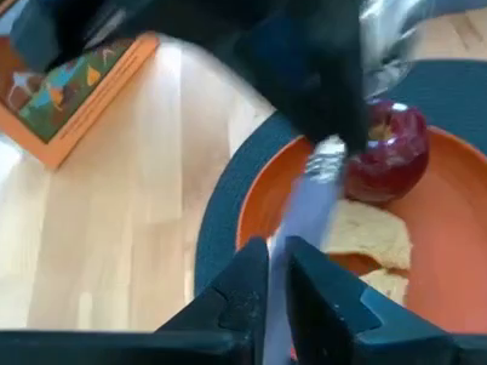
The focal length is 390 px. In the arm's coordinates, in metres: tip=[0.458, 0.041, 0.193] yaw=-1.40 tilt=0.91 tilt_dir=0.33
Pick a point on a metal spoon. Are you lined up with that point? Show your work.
Metal spoon: pixel (303, 217)
Spot straight below the gripper: (311, 353)
Error right in the image ≈ 0.009 m (measured in the arm's xy plane; from this camera angle, the point appears left of the landing spot)
Error up in the image ≈ 0.012 m
Image right, in the arm's axes = (cos(yaw), sin(yaw)) = (cos(-1.40), sin(-1.40)) = (0.170, -0.985)
Image up, in the arm's axes = (-sin(yaw), cos(yaw)) = (0.985, 0.170)
Move = error right × image right + error up × image up = 0.009 × (0.170, -0.985) + 0.012 × (0.985, 0.170) = (0.013, -0.007) m
New position = tip + move = (0.458, 0.041) + (0.013, -0.007) = (0.471, 0.034) m
Distance to move = √(0.013² + (-0.007)²) = 0.015 m
Lined up (within 0.02 m)? 0.015 < 0.02, so yes
